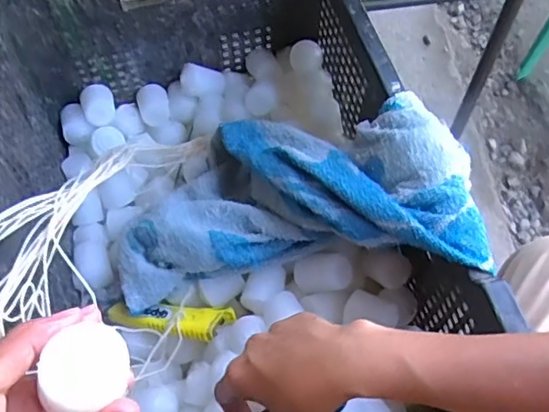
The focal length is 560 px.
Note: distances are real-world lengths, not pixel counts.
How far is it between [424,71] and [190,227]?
0.921 m

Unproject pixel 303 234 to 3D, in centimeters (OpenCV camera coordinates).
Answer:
(2.7, 2.6, 52.0)

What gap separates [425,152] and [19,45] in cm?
44.2

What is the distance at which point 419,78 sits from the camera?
4.226 ft

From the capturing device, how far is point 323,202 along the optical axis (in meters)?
0.474

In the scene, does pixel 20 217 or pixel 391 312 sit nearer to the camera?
pixel 20 217

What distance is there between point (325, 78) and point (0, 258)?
38.5cm

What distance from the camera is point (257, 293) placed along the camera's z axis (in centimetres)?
54.4

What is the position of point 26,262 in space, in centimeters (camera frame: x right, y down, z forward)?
(-17.9, 4.1, 42.0)

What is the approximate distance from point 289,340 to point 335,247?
0.165 metres

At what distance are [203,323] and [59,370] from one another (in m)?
0.311

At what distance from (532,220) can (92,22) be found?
0.887 m

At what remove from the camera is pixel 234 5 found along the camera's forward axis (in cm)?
65.5

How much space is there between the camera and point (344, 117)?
2.030ft

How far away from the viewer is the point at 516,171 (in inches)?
45.73

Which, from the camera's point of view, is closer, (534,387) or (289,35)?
(534,387)

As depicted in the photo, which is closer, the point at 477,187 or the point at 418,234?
the point at 418,234

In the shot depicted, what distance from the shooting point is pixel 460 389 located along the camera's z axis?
313 mm

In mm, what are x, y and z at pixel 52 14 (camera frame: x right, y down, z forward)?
(-233, -202, 607)

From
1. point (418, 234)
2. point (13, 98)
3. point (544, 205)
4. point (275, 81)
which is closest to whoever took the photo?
point (418, 234)

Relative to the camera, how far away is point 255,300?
541mm

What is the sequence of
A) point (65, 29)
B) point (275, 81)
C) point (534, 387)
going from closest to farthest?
point (534, 387)
point (65, 29)
point (275, 81)

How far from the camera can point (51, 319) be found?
0.240 meters
